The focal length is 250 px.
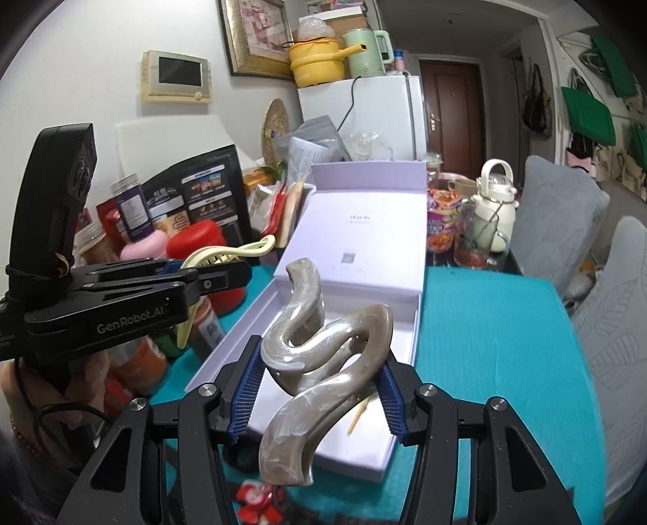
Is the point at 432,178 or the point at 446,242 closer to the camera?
the point at 446,242

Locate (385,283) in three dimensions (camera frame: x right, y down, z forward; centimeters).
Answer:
(8.9, 1.1, 32.3)

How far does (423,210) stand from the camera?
38.2 centimetres

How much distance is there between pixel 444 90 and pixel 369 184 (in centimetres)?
363.0

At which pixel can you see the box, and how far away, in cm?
[409,318], 32.8 cm

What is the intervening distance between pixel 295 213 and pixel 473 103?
3783 millimetres

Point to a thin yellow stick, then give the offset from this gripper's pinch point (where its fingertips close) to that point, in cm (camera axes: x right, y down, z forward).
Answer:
[358, 416], offset (4.3, 11.6, 10.7)

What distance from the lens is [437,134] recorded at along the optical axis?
293.7 cm

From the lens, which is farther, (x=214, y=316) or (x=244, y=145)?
(x=244, y=145)

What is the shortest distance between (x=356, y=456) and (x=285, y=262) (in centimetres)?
29.6

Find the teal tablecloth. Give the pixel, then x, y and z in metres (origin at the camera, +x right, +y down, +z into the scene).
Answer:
(485, 330), at (0.235, 0.078, 0.286)

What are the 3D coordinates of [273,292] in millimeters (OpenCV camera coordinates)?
(-70, 27, 385)

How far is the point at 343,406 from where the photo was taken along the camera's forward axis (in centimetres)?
9.5

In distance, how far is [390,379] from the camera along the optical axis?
0.279 ft

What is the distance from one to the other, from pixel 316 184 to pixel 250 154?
418 mm

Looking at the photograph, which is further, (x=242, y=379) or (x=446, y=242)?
(x=446, y=242)

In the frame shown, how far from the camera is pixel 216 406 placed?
7.1 cm

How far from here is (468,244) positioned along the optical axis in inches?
15.34

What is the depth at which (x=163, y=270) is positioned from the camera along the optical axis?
5.82 inches

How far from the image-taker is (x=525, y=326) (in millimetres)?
266
